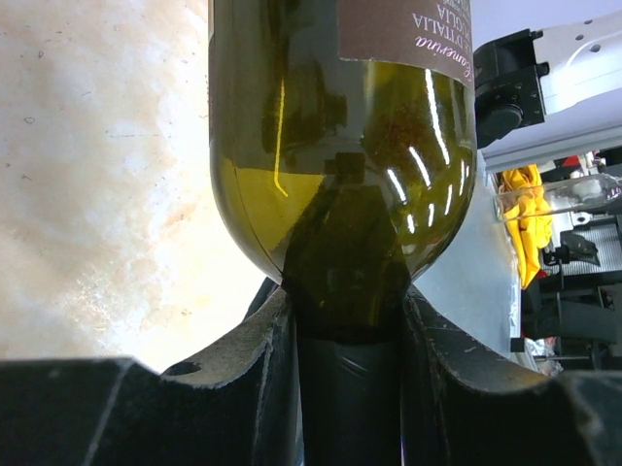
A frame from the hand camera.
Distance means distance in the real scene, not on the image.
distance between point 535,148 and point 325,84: 30.9 inches
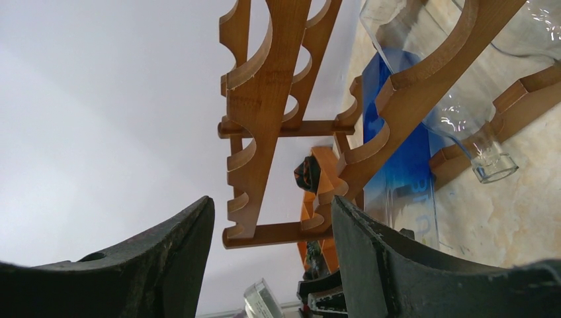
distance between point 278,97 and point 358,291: 4.7 inches
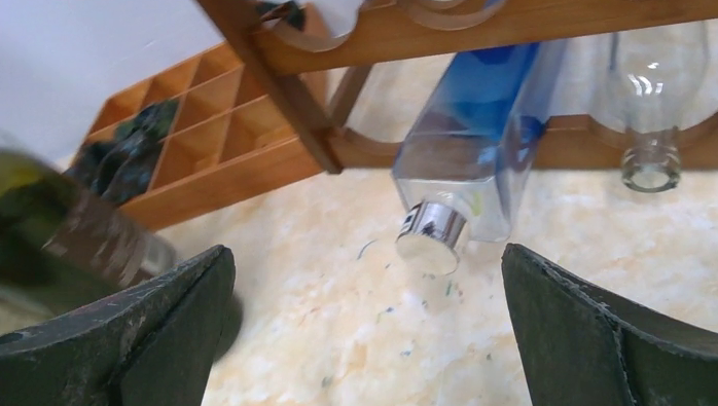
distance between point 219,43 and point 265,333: 16.7 inches
